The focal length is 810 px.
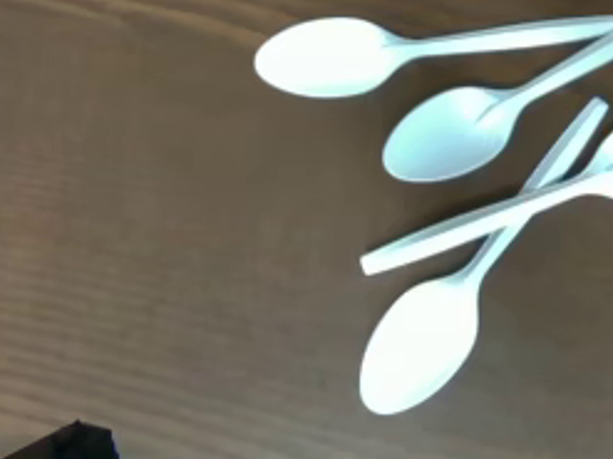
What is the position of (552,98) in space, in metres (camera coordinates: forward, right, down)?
(0.352, 0.111, -0.060)

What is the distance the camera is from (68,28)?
0.399 m

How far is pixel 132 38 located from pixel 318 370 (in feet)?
0.575

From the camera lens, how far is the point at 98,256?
376 mm

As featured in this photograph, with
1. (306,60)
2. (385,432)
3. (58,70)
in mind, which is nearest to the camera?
(385,432)

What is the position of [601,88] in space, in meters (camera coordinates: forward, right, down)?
(0.349, 0.134, -0.065)

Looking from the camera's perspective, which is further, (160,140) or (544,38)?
(160,140)

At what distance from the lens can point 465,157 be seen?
0.346m

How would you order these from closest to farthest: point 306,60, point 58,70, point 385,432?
point 385,432 < point 306,60 < point 58,70

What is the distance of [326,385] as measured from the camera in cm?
34.9

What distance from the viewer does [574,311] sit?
334mm

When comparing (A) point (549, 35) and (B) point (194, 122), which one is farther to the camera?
(B) point (194, 122)

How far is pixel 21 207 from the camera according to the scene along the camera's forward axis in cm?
38.6

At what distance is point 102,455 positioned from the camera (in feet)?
0.339

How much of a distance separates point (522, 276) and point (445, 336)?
0.140 feet

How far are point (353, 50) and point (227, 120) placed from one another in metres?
0.065

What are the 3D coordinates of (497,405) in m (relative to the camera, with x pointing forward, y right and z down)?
(0.334, 0.080, 0.074)

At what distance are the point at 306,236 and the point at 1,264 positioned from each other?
131mm

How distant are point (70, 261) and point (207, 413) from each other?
0.292ft

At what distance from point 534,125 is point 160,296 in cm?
17.9

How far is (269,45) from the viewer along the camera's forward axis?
0.364 m

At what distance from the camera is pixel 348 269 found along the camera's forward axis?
0.355 metres
